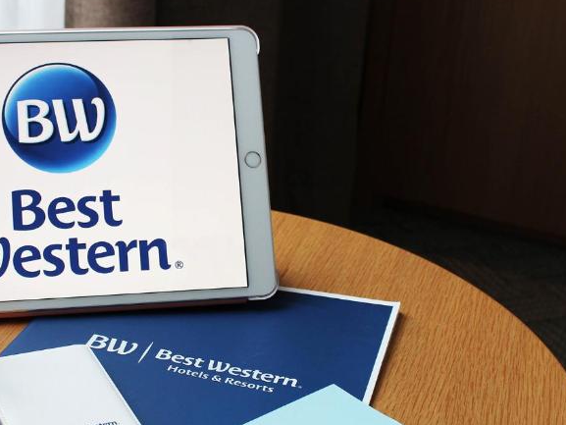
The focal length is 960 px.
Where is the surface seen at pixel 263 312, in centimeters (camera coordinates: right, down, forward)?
(-2, 8, 76)

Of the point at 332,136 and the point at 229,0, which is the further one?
the point at 332,136

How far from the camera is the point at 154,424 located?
61 cm

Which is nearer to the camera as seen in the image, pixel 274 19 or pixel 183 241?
pixel 183 241

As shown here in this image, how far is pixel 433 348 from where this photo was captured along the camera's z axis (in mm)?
734

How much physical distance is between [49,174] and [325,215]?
138 centimetres

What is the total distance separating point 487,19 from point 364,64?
286mm

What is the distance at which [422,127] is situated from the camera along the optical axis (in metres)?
2.19

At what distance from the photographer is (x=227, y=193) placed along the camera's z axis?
30.7 inches

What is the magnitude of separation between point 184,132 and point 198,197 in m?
0.05

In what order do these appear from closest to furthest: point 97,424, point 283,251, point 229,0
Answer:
point 97,424 → point 283,251 → point 229,0

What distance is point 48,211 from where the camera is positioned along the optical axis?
0.73m

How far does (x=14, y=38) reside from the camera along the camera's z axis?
0.74m

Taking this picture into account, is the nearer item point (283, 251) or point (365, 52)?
point (283, 251)

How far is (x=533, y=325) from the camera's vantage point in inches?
74.1

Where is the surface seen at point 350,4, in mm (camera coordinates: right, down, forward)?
(132, -410, 1931)

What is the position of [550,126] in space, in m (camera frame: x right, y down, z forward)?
(0.56, -0.18, 2.07)

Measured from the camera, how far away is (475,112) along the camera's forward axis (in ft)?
6.97

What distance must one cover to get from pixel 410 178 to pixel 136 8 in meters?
1.09

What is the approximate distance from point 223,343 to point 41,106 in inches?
9.1

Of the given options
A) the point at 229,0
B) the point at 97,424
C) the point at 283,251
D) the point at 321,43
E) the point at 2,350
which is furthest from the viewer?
the point at 321,43

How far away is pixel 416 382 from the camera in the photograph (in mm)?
689

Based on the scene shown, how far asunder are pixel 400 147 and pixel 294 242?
1380mm
